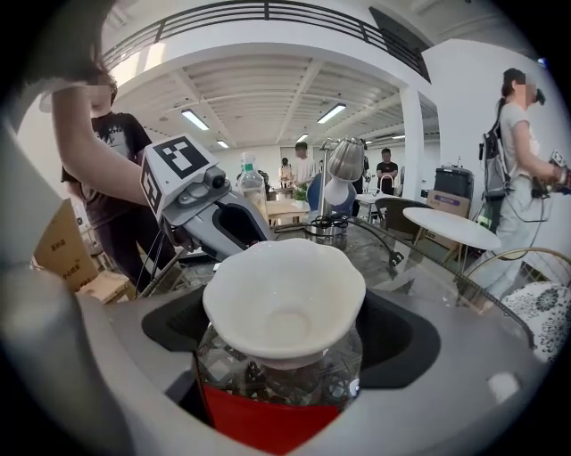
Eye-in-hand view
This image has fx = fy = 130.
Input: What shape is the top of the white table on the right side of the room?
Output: The white table's top is round.
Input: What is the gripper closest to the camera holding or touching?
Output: It is holding a white bowl with a wavy rim.
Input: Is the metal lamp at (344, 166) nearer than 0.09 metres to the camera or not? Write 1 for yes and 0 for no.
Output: 0
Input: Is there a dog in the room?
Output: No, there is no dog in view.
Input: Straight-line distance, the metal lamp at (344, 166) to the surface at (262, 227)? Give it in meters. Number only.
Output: 0.15
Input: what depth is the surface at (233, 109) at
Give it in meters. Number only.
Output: 2.59
